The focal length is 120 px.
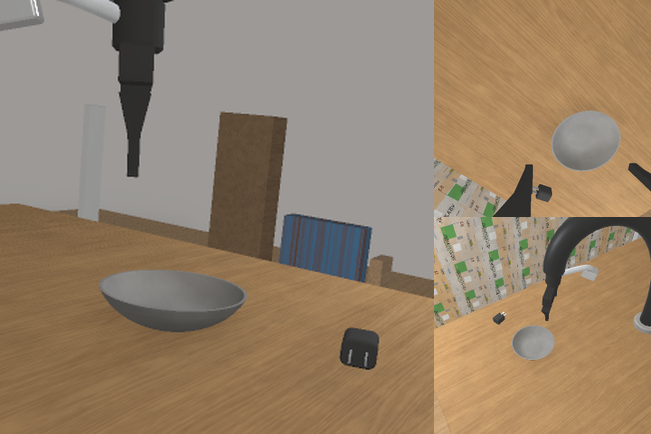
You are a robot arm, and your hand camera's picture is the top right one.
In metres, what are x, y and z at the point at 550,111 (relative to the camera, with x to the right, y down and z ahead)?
(0.015, 0.005, 0.252)

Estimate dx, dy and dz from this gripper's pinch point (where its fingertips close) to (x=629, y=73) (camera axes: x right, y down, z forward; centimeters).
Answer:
(13.2, -12.8, 12.1)

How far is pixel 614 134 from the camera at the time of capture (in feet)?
0.816

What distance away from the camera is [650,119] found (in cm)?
27.2

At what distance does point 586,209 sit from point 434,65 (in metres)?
0.513

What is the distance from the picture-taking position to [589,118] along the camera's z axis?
0.252m

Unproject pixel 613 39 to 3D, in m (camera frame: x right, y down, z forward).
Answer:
(0.128, -0.125, 0.222)

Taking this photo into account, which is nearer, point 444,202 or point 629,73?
point 629,73

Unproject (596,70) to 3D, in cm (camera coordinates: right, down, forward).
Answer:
(10.4, -7.4, 23.5)

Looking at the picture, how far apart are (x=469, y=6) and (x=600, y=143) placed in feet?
1.203

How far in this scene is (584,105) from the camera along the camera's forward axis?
0.253 metres

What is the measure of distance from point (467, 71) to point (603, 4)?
10.71 inches

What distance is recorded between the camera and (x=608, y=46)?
0.224 meters

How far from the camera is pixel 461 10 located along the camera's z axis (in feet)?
0.631

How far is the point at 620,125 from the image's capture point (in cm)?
27.2

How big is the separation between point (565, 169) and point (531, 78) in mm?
236

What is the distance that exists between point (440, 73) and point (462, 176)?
1.629 feet

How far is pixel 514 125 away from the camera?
0.256 meters

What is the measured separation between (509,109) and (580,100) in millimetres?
151

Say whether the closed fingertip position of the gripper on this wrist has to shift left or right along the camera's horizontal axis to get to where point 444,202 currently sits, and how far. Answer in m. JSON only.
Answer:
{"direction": "left", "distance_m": 0.390}

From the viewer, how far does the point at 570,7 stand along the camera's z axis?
20.3 centimetres
